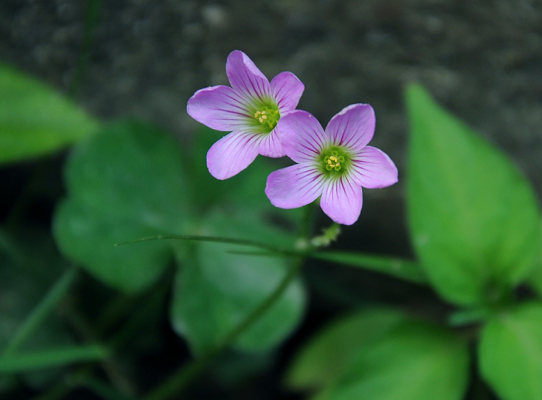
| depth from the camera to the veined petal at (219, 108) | 9.8 centimeters. |
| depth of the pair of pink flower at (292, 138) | 9.2 centimeters. |
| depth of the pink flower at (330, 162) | 9.9 centimeters. |
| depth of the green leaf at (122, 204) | 13.0 centimeters. |
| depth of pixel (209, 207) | 13.7 centimeters. |
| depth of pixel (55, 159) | 14.2 centimeters. |
